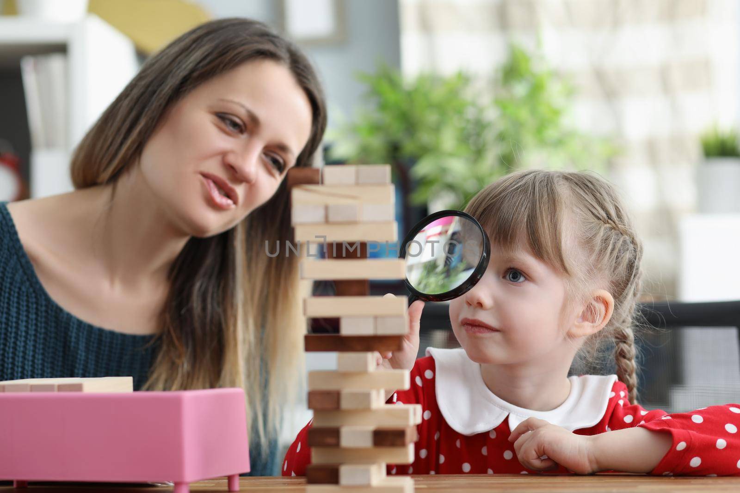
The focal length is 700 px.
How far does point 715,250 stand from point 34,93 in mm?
2401

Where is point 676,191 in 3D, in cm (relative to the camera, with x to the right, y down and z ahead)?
(135, -24, 306)

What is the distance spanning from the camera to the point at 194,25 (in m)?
2.47

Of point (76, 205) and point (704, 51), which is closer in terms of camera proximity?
point (76, 205)

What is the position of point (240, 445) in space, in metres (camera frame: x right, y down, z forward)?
(-0.13, 0.20, 0.71)

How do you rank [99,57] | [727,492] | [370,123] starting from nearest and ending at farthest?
[727,492] < [99,57] < [370,123]

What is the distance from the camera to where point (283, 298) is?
4.92ft

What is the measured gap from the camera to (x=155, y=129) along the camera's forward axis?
1.30 metres

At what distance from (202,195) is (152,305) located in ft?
1.22

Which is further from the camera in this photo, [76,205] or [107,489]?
[76,205]

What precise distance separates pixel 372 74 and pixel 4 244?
83.3 inches

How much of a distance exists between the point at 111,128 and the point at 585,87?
89.9 inches

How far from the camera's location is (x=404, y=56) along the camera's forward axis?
309cm

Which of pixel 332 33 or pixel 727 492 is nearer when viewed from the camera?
pixel 727 492

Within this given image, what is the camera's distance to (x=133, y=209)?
1.40 meters

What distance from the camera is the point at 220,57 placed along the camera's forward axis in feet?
4.24

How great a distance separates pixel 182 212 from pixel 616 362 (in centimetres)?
78

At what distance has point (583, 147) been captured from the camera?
291cm

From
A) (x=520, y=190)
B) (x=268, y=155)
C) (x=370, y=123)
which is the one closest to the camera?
(x=520, y=190)

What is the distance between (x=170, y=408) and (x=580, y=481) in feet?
1.38

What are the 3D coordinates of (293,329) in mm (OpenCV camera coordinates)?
(-166, 179, 1508)

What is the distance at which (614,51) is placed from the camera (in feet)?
9.99

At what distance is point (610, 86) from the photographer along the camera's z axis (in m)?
3.07
